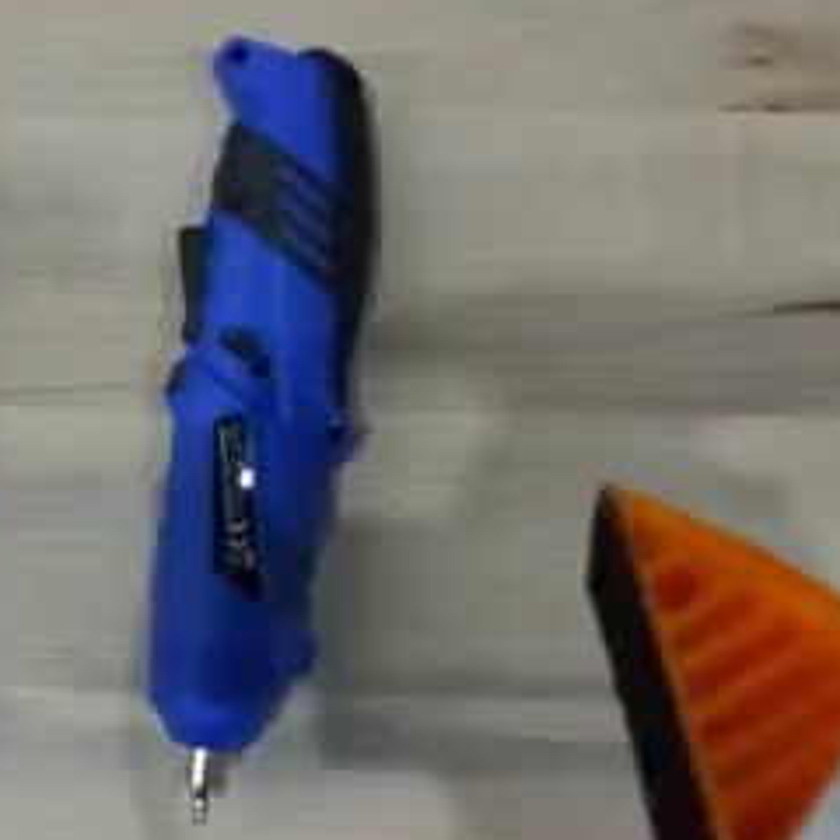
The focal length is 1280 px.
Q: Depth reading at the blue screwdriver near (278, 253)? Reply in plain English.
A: Close to 35.7 cm.
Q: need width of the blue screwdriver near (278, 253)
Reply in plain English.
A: It measures about 5.2 cm.
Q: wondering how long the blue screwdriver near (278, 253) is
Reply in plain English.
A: I'd say 22.0 cm.
